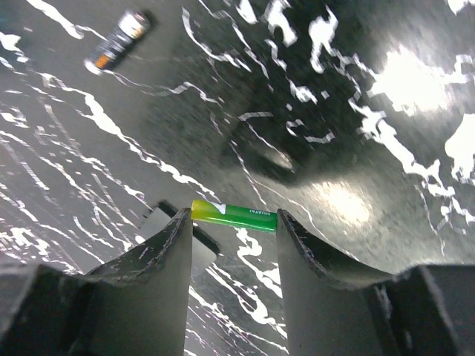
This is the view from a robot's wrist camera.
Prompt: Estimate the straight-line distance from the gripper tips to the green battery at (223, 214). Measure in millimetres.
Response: 8

